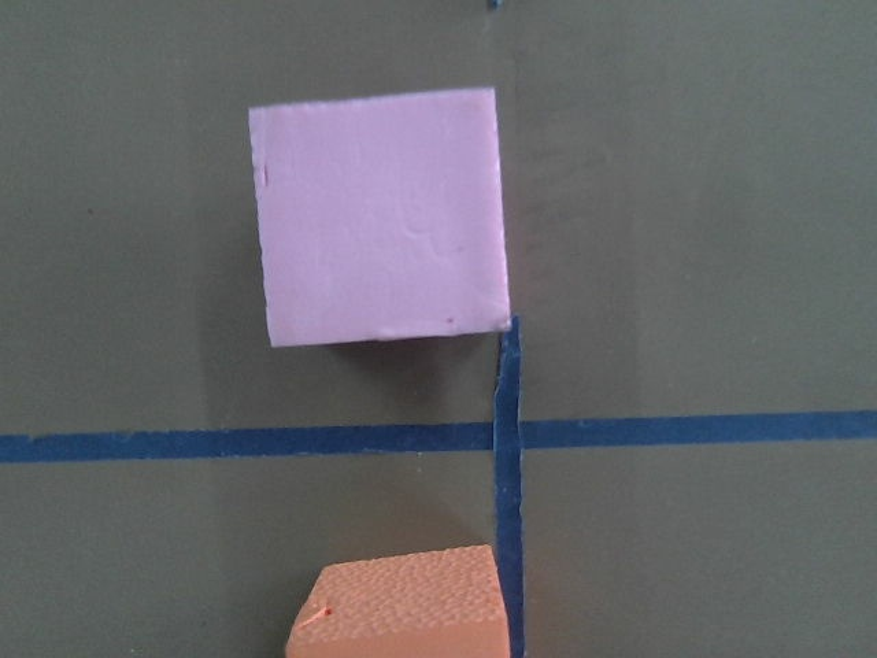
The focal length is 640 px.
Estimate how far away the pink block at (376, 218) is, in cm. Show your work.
Real size ~ 6.0 cm
Edges: (260, 229), (501, 208)
Size in pixels = sqrt((501 - 260)**2 + (229 - 208)**2) = 242 px
Depth = focal length * real size / size in pixels = 640 * 6.0 / 242 = 15.9 cm
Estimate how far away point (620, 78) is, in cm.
21.5
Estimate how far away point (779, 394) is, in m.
0.220
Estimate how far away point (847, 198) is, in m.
0.218
